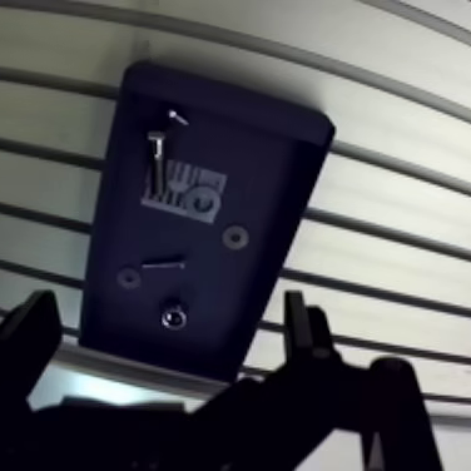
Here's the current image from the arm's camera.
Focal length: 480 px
Question: Along the viewing direction, how far away is the dark tray? Round it.
Answer: 30 cm

Question: To pick up the dark tray, how wide is it across? Round it.
Answer: 13 cm

